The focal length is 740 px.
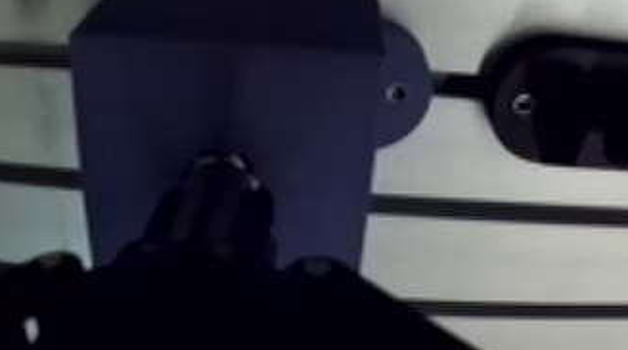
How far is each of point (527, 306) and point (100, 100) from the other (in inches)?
8.17

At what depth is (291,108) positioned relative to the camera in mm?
170

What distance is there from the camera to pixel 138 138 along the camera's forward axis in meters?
0.18

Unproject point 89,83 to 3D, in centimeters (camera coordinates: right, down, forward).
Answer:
(-5.4, -2.1, 16.9)

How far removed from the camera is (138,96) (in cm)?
17.0

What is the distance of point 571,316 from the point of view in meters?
0.30

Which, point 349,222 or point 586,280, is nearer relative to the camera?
point 349,222

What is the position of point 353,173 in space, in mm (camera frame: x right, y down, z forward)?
(10, 0, 179)

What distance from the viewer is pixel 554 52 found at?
22.7 cm

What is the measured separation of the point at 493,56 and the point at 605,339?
0.15 meters

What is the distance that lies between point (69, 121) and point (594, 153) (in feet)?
0.59

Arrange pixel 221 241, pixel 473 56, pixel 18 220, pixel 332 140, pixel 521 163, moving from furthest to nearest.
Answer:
1. pixel 18 220
2. pixel 521 163
3. pixel 473 56
4. pixel 332 140
5. pixel 221 241

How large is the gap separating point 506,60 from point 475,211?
6.6 centimetres

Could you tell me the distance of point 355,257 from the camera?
0.19 meters

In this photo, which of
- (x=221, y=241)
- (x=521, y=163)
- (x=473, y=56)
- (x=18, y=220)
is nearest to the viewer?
(x=221, y=241)

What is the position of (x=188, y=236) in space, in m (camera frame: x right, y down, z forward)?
(-0.025, 0.012, 0.144)

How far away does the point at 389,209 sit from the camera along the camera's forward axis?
0.27m

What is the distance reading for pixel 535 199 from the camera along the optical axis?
0.27 metres

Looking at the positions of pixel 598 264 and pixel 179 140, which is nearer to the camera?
pixel 179 140

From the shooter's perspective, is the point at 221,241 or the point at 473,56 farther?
the point at 473,56

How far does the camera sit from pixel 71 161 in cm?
26.4

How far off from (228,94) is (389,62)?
0.08 meters
